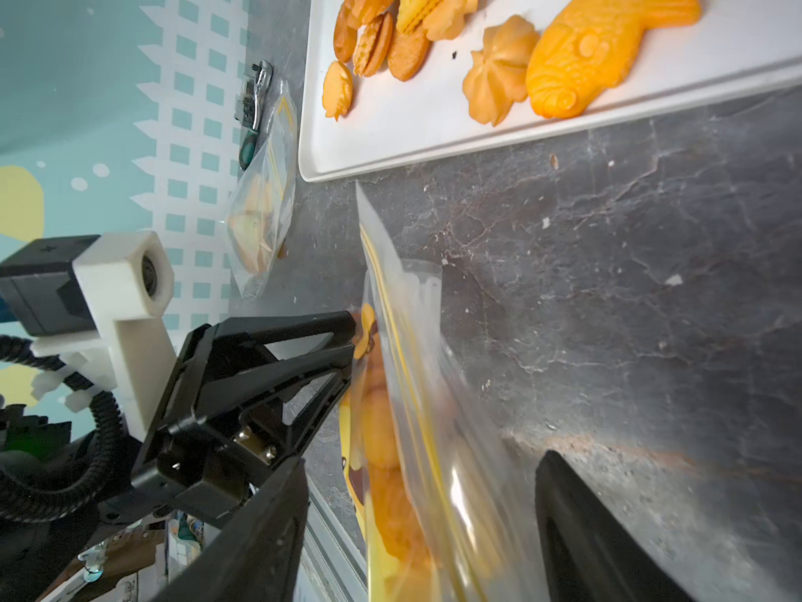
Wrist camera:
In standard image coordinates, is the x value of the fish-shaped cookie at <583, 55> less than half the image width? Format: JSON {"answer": "no"}
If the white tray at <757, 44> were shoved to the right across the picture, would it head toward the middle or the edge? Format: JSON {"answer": "the edge"}
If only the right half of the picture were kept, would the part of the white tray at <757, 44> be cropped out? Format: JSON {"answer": "no"}
